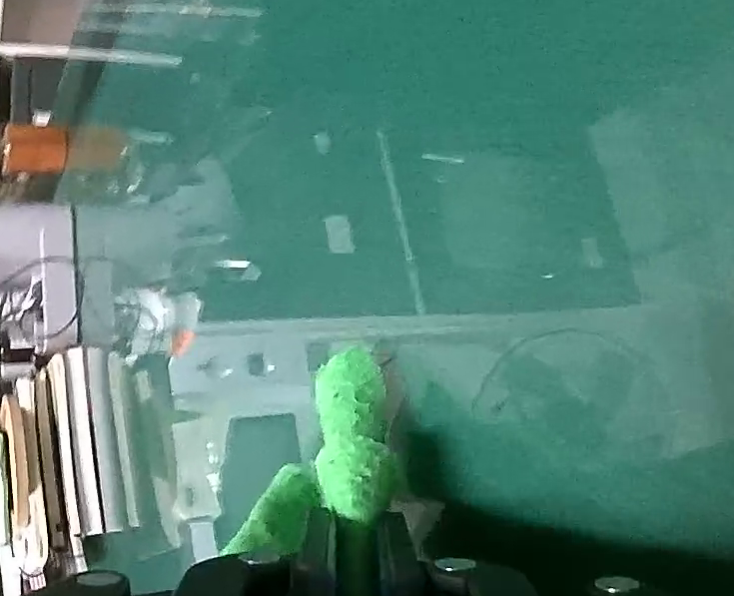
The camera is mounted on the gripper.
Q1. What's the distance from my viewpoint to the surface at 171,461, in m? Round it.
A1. Its depth is about 0.36 m.

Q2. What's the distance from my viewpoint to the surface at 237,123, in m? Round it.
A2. Its depth is about 0.28 m.

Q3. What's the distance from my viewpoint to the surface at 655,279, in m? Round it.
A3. Its depth is about 0.12 m.

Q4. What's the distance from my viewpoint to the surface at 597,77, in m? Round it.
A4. Its depth is about 0.13 m.

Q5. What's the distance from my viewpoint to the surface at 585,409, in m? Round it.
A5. Its depth is about 0.14 m.

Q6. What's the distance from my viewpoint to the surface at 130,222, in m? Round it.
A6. Its depth is about 0.42 m.

